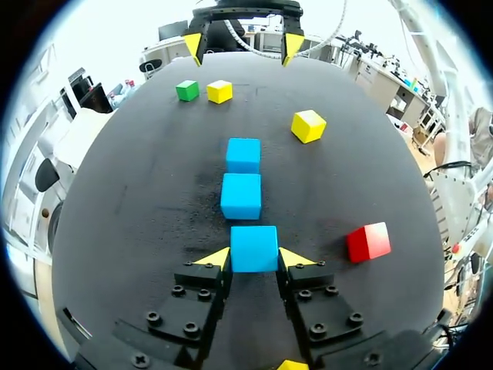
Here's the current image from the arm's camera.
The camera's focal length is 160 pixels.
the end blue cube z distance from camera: 9.8 centimeters
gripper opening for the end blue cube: 3.0 centimeters
